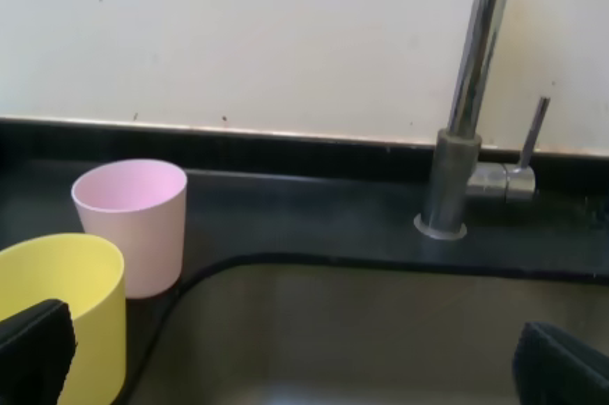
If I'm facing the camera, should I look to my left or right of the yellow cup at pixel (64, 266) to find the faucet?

left

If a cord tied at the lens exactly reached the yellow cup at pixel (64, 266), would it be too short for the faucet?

yes

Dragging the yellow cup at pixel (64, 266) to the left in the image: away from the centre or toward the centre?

away from the centre

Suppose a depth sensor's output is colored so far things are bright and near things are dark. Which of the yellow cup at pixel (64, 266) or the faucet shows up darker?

the yellow cup

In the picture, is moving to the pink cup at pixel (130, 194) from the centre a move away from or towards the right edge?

away from

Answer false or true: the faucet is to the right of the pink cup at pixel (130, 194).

true

